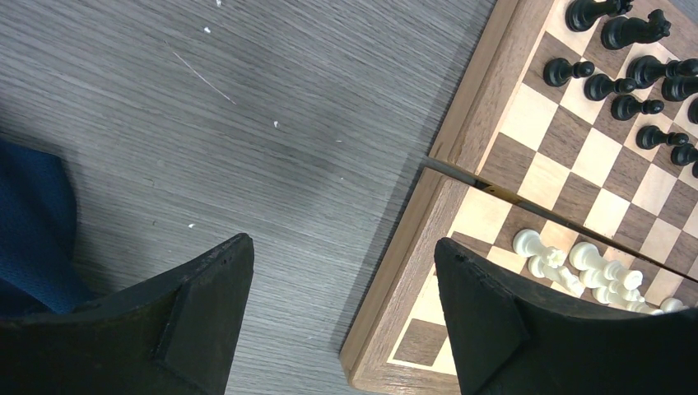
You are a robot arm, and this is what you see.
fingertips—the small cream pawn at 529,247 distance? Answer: roughly 13.2 centimeters
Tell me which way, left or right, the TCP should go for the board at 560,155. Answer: Confirmed: right.
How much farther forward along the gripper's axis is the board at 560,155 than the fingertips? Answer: Estimated 7.7 centimeters.
